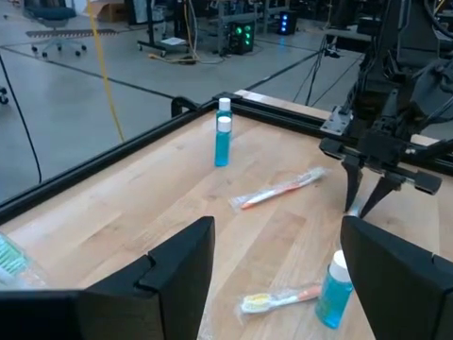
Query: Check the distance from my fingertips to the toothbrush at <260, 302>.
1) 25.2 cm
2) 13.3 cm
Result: 1
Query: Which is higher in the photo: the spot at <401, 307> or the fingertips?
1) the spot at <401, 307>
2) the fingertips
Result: 2
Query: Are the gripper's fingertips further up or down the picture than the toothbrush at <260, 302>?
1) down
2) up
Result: 2
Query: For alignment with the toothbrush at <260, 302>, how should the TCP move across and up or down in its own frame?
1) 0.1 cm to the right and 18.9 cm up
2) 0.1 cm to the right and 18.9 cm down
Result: 2
